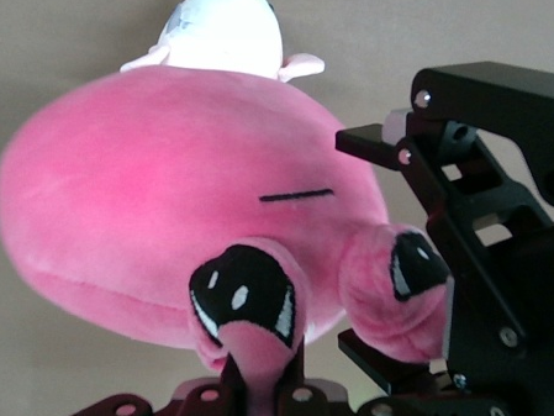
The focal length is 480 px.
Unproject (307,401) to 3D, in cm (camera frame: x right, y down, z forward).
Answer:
(0.8, 4.7, 11.7)

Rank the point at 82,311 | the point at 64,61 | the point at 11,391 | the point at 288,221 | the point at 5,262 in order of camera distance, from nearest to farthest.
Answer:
the point at 288,221 → the point at 82,311 → the point at 64,61 → the point at 5,262 → the point at 11,391

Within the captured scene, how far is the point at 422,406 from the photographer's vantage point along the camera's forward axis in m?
0.146

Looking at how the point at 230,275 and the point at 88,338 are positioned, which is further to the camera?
the point at 88,338

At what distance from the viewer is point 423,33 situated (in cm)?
57.1

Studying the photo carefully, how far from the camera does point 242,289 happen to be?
0.146 m

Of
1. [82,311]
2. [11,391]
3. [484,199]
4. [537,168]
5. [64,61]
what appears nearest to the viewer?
[537,168]

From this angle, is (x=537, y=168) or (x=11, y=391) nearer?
(x=537, y=168)

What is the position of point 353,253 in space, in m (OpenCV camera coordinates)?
(0.028, 0.016, 0.173)

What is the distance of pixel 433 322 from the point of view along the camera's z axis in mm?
155

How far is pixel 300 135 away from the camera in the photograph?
193 millimetres

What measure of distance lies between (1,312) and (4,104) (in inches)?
9.32

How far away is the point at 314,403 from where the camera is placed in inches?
4.57

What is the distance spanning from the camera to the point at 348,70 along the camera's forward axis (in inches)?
22.18

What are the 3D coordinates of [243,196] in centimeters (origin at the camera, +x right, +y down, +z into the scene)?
(-1.2, -0.4, 17.8)

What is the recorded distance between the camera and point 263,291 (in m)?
0.145

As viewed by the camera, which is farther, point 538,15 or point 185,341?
point 538,15

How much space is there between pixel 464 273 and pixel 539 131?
45 millimetres

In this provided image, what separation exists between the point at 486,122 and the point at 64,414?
649 millimetres

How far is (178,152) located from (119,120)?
33 mm

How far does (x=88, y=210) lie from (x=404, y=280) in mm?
121

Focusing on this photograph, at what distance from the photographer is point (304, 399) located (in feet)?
0.386

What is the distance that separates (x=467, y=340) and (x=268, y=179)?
0.287 feet
